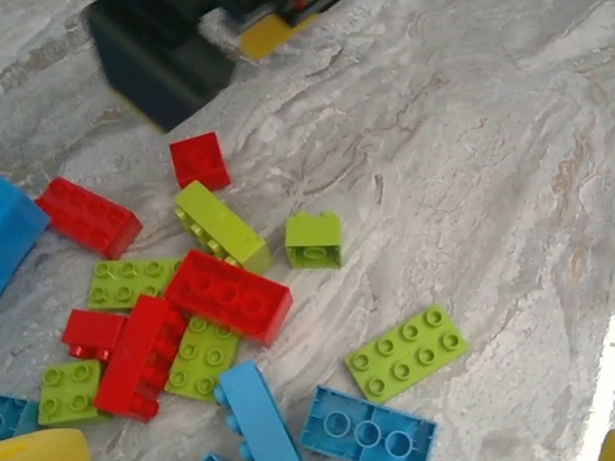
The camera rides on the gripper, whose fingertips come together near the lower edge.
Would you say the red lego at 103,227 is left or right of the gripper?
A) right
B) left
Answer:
B
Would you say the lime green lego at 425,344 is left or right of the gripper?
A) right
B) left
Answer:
A
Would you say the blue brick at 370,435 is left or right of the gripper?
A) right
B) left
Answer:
A
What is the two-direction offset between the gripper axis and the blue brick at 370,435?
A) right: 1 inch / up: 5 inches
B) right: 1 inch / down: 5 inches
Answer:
B
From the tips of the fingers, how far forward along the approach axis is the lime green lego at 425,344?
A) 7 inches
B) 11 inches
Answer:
A
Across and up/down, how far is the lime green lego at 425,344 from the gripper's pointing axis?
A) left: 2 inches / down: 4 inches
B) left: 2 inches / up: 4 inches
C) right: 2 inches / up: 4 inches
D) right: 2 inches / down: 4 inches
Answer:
D
